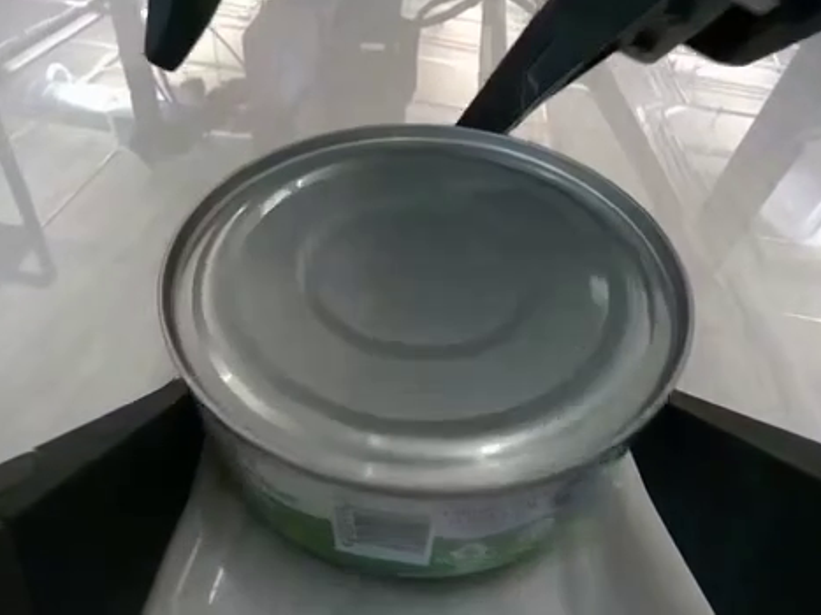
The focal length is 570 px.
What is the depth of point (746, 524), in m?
0.077
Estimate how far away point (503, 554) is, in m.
0.091
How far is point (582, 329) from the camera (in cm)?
8.6
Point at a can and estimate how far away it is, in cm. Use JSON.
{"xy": [426, 318], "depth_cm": 8.8}
